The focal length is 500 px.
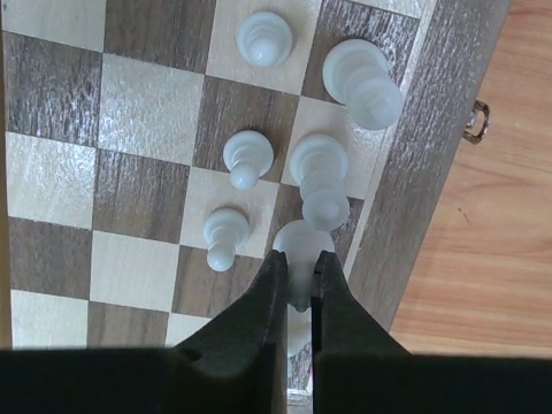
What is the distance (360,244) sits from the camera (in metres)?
0.18

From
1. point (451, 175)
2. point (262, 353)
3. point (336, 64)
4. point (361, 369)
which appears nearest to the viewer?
point (361, 369)

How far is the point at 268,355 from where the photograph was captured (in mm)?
75

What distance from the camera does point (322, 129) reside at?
0.522 ft

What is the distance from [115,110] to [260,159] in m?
0.05

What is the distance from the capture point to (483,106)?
161mm

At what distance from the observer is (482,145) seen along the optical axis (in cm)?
18.5

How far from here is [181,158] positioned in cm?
16.5

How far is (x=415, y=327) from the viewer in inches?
8.87

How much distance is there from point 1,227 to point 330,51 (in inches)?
5.01

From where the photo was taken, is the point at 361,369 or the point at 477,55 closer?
the point at 361,369

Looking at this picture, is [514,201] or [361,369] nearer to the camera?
[361,369]

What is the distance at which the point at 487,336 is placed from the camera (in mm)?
226

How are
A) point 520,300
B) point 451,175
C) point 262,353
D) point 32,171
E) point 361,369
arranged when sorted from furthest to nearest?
1. point 520,300
2. point 451,175
3. point 32,171
4. point 262,353
5. point 361,369

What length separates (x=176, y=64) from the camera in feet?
0.50

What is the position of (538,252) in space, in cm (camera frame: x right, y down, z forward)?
(11.5, 2.0, 20.5)

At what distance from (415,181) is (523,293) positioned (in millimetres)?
94

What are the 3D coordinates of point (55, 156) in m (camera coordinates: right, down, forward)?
(-0.070, -0.016, 0.167)

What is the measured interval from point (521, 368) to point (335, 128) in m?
0.13

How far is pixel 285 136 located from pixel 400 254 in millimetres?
62

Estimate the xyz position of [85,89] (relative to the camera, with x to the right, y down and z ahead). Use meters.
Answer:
(-0.057, -0.036, 0.156)

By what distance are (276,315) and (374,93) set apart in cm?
5.5

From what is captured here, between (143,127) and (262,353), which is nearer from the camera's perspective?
(262,353)
